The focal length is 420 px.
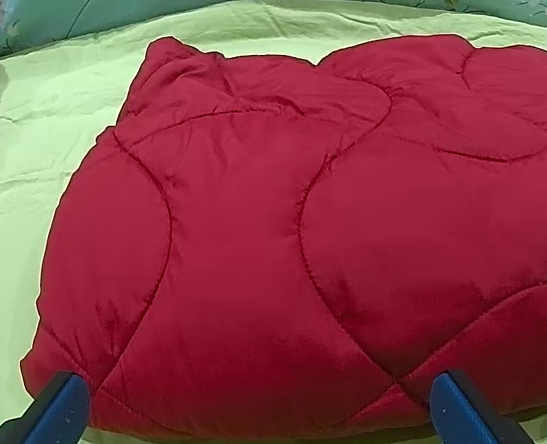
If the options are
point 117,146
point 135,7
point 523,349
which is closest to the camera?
point 523,349

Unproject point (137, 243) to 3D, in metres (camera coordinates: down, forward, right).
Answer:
(0.009, 0.188, -0.062)

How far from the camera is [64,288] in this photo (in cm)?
18.2

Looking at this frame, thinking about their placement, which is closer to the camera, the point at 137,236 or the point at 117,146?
the point at 137,236

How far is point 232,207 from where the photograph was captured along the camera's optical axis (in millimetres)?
189

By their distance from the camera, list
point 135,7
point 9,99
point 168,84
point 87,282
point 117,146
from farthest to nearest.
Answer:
point 135,7 → point 9,99 → point 168,84 → point 117,146 → point 87,282

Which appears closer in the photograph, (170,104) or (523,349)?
(523,349)

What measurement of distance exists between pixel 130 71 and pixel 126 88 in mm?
40

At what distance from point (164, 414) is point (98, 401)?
0.104 feet

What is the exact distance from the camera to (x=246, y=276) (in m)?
0.170

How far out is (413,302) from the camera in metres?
0.158

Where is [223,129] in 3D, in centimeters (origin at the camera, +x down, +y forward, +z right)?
(-5.2, 23.3, -2.7)

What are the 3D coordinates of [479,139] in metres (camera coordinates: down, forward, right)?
(-0.046, 0.208, 0.111)

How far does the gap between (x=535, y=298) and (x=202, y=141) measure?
182 mm

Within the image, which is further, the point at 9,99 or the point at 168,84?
the point at 9,99

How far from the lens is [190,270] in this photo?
175mm

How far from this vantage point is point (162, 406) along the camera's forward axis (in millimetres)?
164

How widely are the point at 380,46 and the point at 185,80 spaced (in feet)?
0.520

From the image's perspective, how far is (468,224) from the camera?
169mm

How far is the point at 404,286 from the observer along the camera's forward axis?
160 mm

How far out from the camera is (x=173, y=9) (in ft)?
1.758

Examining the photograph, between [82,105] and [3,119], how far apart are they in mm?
115

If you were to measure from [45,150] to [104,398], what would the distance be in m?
0.321
